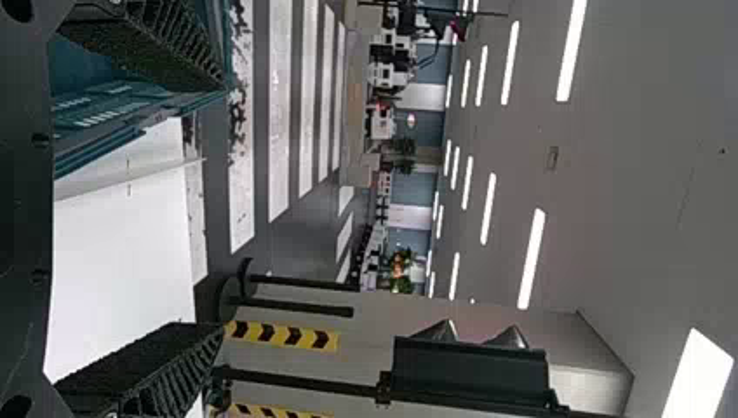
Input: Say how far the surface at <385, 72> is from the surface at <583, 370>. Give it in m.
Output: 7.81 meters
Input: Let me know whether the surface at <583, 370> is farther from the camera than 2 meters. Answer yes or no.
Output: yes
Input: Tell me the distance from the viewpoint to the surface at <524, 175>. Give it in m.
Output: 4.85 meters
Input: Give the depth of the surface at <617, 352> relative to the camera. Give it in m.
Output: 2.56 meters
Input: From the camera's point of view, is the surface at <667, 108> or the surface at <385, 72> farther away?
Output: the surface at <385, 72>
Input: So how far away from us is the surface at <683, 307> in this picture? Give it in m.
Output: 2.01 meters
